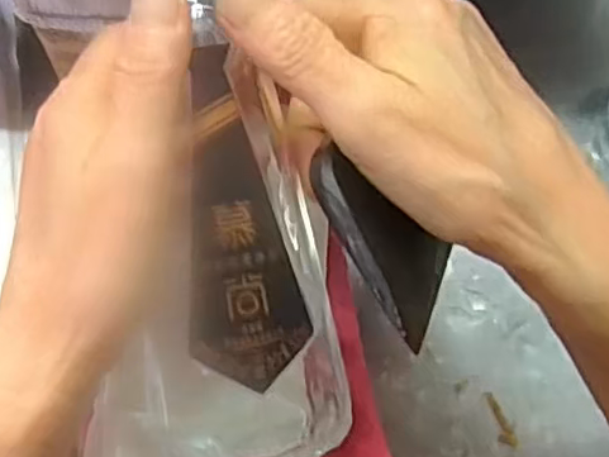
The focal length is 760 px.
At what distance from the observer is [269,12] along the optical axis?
20.9 cm

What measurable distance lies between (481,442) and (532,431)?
0.85 inches

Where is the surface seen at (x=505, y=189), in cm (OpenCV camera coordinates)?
(5.2, -1.1, 20.6)

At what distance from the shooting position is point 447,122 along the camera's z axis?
204mm

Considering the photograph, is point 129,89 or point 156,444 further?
point 156,444

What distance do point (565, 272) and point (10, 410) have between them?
151 mm

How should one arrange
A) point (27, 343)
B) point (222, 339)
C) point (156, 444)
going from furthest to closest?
point (156, 444), point (222, 339), point (27, 343)

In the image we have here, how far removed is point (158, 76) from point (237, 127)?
3.1 cm

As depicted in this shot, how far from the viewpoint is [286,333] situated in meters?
0.23

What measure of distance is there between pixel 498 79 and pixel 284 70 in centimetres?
5.9

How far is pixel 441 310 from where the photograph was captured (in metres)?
0.36

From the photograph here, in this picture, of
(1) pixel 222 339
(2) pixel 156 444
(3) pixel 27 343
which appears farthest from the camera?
(2) pixel 156 444

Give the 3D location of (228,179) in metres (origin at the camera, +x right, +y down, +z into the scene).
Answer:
(-0.023, -0.015, 0.229)

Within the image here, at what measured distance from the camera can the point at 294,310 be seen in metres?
0.24

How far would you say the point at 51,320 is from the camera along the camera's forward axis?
0.671 feet

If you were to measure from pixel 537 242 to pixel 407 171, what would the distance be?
1.48 inches

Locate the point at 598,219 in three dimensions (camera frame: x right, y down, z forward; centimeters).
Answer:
(7.6, -0.3, 21.1)

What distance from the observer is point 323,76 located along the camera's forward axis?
207 mm

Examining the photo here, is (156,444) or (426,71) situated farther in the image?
(156,444)

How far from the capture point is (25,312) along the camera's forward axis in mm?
207

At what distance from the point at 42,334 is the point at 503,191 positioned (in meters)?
0.13

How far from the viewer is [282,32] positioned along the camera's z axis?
8.18 inches
